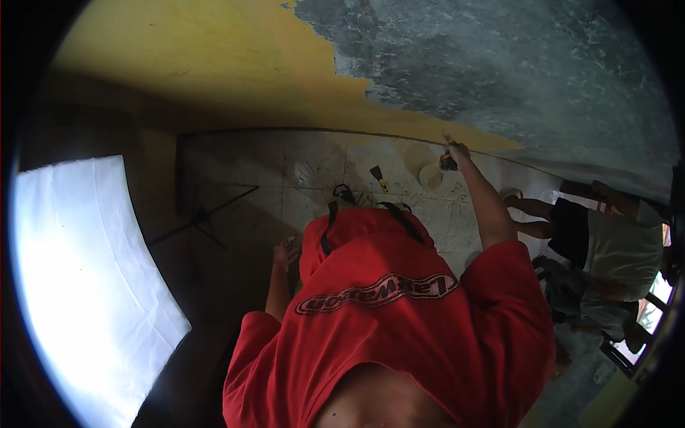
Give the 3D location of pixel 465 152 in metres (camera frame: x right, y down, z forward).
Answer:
(0.345, -0.191, 0.581)

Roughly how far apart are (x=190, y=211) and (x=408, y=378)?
1.457m

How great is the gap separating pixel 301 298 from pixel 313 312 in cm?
5.6

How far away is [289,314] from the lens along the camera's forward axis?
27.0 cm

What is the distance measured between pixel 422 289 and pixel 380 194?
45.12 inches

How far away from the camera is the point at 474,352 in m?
0.152

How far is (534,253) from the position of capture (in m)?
1.486

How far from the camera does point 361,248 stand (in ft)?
1.208

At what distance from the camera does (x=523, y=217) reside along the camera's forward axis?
55.39 inches

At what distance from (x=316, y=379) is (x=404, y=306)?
126 mm

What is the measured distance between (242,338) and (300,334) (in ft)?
0.454

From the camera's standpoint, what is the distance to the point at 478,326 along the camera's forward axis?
0.577 ft

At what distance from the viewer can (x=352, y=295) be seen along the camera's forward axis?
10.81 inches

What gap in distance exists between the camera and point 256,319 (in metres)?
0.323

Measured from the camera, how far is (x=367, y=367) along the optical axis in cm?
16.1

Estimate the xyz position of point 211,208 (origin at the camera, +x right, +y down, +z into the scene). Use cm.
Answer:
(-89.1, -4.5, 119.6)

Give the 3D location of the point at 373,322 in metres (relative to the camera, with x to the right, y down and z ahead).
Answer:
(0.024, 0.117, 0.219)

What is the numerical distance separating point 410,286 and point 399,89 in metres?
0.495
